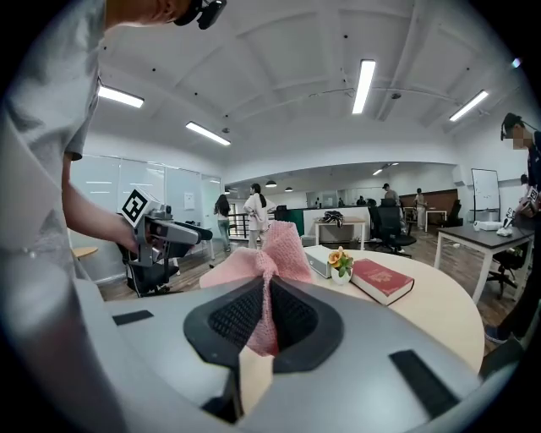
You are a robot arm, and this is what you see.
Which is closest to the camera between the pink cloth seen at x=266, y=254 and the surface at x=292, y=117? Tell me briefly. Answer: Going with the pink cloth seen at x=266, y=254.
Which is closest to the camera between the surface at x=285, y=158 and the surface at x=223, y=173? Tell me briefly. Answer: Going with the surface at x=285, y=158.
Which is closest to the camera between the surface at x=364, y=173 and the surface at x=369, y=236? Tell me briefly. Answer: Going with the surface at x=369, y=236.
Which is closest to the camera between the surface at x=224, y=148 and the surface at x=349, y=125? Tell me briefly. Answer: Going with the surface at x=349, y=125.
